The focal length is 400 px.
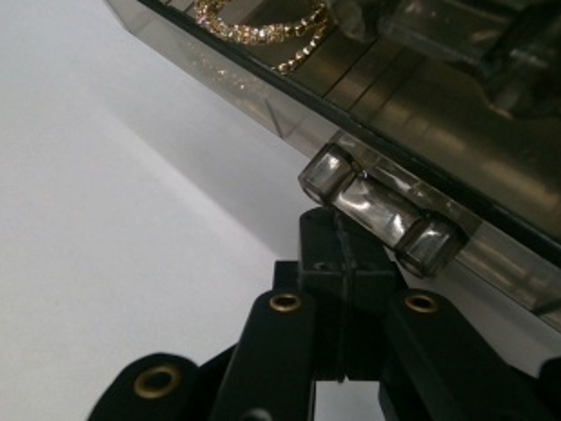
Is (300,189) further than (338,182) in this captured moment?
Yes

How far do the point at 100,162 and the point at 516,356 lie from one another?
0.553 ft

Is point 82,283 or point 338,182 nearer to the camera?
point 338,182

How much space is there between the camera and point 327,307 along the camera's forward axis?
0.075m

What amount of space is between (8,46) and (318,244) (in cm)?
23.5

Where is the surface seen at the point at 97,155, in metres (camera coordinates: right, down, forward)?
(-0.082, -0.025, 0.177)

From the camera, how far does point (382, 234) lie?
84mm

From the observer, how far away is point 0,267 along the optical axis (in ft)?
0.557

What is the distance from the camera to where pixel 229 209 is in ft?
0.490

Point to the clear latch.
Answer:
[378,209]

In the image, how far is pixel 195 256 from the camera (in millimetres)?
147

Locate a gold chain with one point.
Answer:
[264, 35]

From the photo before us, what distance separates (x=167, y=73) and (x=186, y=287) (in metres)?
0.101

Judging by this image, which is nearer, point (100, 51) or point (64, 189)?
point (64, 189)

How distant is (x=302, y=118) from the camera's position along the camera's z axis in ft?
0.320

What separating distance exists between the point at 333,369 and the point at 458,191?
42 mm

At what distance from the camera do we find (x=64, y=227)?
16.8 centimetres

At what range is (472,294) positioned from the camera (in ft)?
0.351

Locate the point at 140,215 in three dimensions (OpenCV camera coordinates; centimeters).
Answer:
(-5.6, 0.2, 16.0)
